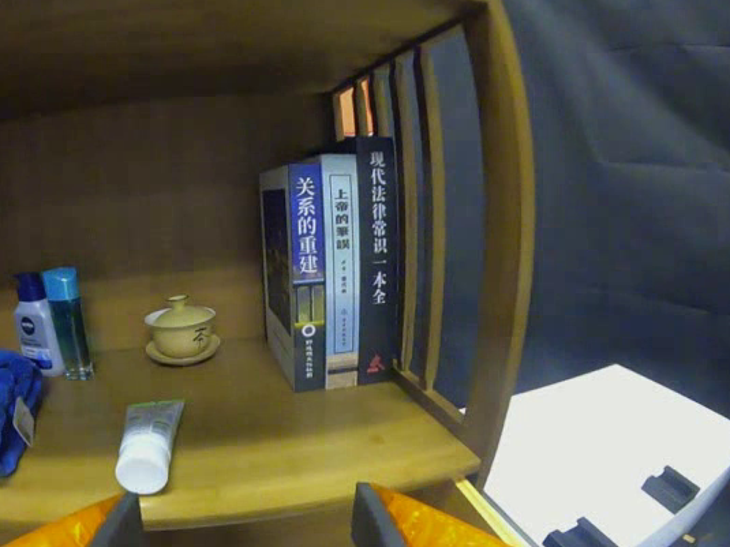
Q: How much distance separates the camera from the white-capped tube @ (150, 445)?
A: Roughly 10.2 inches.
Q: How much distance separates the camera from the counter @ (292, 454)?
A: Roughly 12.5 inches.
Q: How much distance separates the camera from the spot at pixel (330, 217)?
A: Roughly 15.7 inches.
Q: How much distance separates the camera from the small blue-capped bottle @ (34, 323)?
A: Roughly 15.8 inches.
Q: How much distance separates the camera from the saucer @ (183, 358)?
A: Roughly 18.6 inches.
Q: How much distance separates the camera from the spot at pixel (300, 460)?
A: Roughly 12.2 inches.
